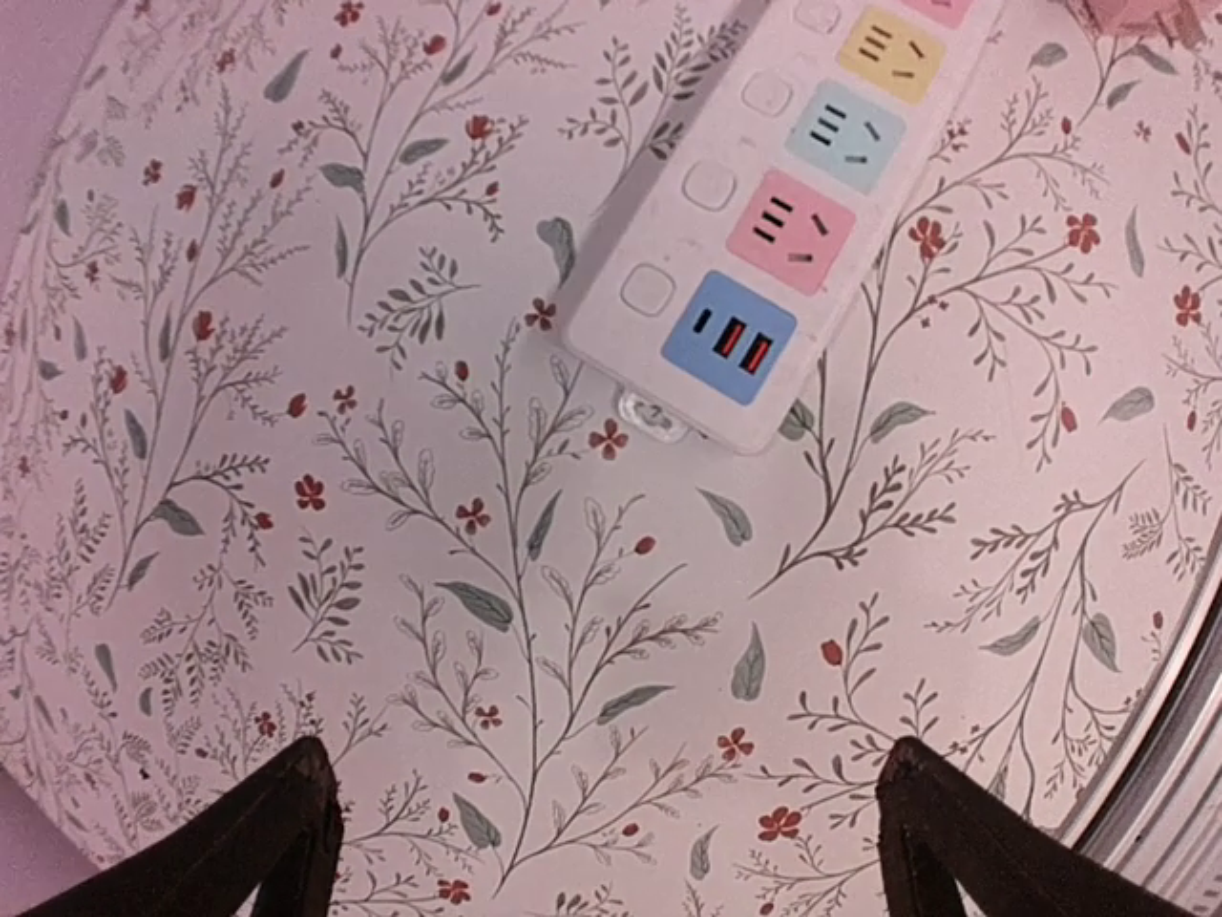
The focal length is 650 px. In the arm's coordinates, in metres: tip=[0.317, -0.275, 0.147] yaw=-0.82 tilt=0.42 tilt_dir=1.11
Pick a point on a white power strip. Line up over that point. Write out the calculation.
White power strip: pixel (711, 287)
Going straight down, the gripper lands at: (668, 571)
Error right in the image ≈ 0.016 m
Error up in the image ≈ 0.100 m
Image right, in the arm's axes = (cos(yaw), sin(yaw)) = (cos(-0.82), sin(-0.82)) = (0.682, -0.731)
Image up, in the arm's axes = (-sin(yaw), cos(yaw)) = (0.731, 0.682)
Move = error right · image right + error up · image up = 0.016 · (0.682, -0.731) + 0.100 · (0.731, 0.682) = (0.084, 0.057) m
New position = tip + move = (0.317, -0.275) + (0.084, 0.057) = (0.401, -0.218) m
Distance to move = √(0.084² + 0.057²) = 0.102 m
Already lined up (within 0.02 m)? 0.102 ≥ 0.02, so no
